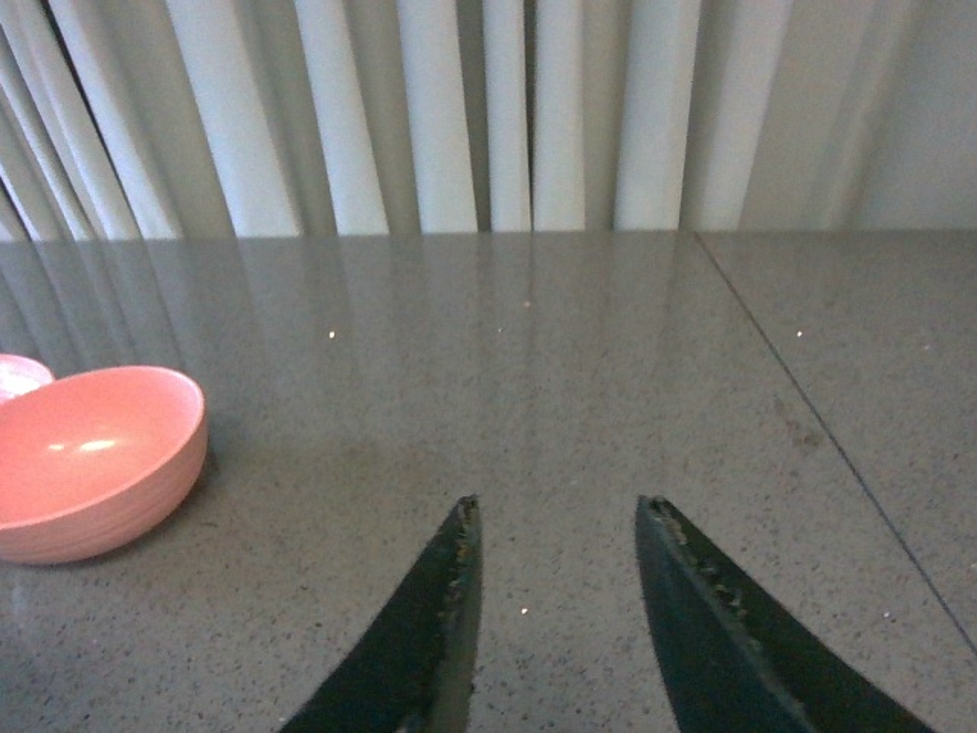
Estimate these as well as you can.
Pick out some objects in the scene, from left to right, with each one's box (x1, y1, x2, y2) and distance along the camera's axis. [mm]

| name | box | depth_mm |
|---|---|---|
| pink bowl | [0, 366, 208, 563] | 372 |
| white curtain | [0, 0, 977, 241] | 643 |
| pink bowl | [0, 354, 53, 403] | 434 |

